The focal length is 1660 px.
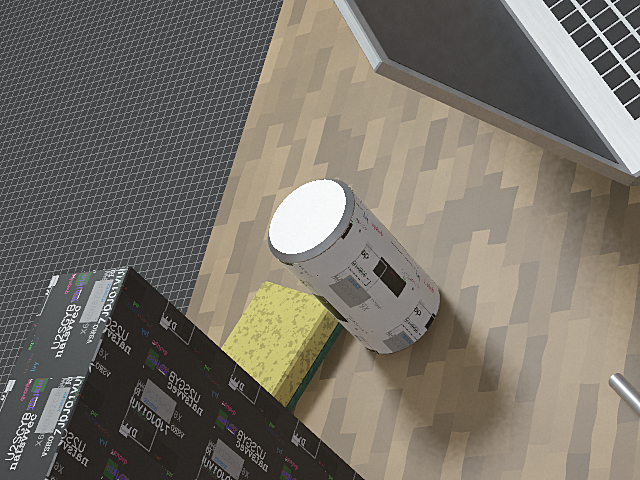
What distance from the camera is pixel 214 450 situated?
0.861 meters

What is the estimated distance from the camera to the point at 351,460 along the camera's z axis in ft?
3.603

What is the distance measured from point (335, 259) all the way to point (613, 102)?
23.4 centimetres

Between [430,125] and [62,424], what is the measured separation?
1.769 feet

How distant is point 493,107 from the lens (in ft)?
3.386

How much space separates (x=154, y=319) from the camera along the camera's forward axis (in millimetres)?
833

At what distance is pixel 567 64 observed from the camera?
1187 mm

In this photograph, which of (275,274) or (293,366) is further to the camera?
(275,274)

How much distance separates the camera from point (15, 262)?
2.711 m

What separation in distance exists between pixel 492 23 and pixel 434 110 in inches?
3.77

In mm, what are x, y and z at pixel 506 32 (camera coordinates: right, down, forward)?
(134, -149, 1191)

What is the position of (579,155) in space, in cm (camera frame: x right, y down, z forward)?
(16.6, -5.4, 106.5)

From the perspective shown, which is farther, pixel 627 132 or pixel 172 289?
pixel 172 289

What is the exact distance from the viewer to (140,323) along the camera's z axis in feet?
2.704

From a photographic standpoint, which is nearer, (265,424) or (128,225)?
(265,424)

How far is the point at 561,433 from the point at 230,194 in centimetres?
41.4

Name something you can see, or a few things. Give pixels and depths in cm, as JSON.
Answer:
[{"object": "can", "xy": [353, 266], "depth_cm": 106.5}]

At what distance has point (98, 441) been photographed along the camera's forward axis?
0.793 m
